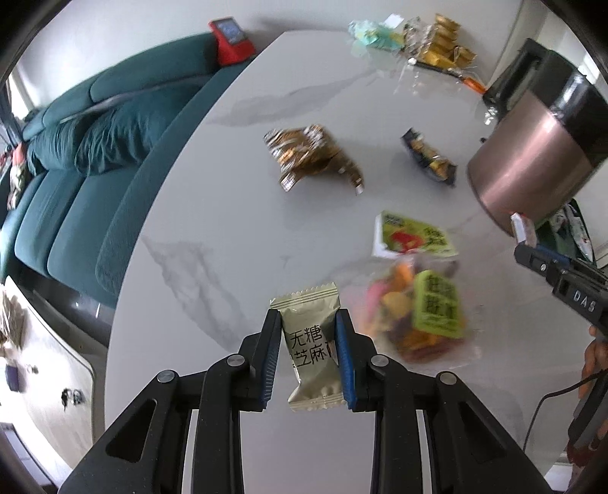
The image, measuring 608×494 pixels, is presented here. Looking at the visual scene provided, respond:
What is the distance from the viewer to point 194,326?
166mm

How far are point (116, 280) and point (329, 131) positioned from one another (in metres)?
0.400

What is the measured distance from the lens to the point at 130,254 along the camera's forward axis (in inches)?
12.39

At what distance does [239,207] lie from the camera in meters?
0.210

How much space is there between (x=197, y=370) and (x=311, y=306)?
0.112 metres

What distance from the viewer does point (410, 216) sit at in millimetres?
219

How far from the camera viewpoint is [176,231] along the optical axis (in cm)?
19.7

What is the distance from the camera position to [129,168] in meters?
0.691

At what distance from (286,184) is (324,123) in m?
0.151

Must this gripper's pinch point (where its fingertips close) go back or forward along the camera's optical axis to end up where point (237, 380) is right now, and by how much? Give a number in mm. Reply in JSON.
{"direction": "back", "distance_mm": 59}

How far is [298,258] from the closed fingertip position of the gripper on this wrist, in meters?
0.072

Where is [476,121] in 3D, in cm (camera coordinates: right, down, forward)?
(36.8, -29.1, 33.7)

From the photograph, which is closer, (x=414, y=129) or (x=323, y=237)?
(x=323, y=237)

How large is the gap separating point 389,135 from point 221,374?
1.042 feet

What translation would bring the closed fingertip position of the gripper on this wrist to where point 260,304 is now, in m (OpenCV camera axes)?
(-0.034, 0.003, 0.047)

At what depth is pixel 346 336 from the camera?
3.75 inches

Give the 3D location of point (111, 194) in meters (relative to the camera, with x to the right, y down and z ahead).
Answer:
(-0.745, -0.237, 0.643)

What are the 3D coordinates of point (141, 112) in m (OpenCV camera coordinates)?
(-0.610, -0.536, 0.584)

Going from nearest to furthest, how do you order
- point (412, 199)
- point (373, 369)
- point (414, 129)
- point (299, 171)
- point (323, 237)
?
point (373, 369), point (299, 171), point (323, 237), point (412, 199), point (414, 129)

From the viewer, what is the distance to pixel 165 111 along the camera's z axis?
584 millimetres

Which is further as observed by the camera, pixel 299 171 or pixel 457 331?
pixel 299 171

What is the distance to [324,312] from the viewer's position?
4.68 inches

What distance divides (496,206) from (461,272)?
11.4cm

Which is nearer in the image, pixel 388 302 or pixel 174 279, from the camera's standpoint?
pixel 388 302

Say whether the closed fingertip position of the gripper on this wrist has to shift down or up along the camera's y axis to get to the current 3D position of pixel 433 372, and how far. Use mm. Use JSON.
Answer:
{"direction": "down", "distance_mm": 65}

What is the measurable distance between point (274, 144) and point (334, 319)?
17.7cm

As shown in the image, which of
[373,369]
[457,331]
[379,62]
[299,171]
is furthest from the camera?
[379,62]
